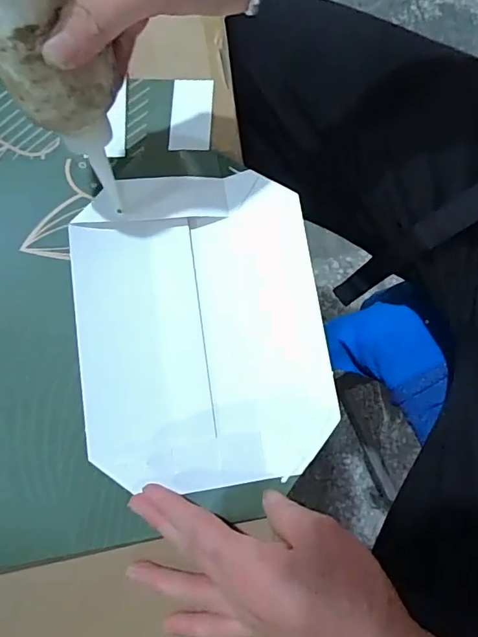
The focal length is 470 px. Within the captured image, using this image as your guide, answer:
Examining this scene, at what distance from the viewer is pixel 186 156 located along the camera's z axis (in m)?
0.35

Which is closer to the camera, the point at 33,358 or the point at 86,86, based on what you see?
the point at 86,86

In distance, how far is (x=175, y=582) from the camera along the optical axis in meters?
0.29

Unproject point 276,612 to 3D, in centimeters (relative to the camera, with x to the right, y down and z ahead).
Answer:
(1.9, 14.9, 24.0)

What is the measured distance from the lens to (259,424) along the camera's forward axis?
322 mm

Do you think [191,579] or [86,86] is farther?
[191,579]

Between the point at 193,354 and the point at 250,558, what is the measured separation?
0.458 feet

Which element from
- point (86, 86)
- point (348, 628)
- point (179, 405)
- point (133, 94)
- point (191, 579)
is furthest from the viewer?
point (133, 94)

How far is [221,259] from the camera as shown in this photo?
1.167 feet

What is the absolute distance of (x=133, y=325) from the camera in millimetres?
335

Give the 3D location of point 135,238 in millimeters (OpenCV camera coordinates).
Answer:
(-74, -57, 341)

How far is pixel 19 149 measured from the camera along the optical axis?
36.8 centimetres

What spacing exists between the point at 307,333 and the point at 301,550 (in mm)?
146

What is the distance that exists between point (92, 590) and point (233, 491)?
0.617ft

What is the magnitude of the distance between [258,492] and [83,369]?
5.60 inches

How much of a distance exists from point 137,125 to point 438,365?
35.2 cm

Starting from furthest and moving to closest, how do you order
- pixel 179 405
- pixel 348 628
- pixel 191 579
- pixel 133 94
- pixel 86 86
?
pixel 133 94, pixel 179 405, pixel 191 579, pixel 86 86, pixel 348 628

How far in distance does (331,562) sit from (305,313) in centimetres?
16.6

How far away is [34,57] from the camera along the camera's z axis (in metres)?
0.22

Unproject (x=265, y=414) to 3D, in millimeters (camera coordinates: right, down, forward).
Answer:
(18, 66, 324)

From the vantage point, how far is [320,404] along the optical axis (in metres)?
0.32

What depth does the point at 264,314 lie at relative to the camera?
0.35 m

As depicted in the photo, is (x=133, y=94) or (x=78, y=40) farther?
(x=133, y=94)
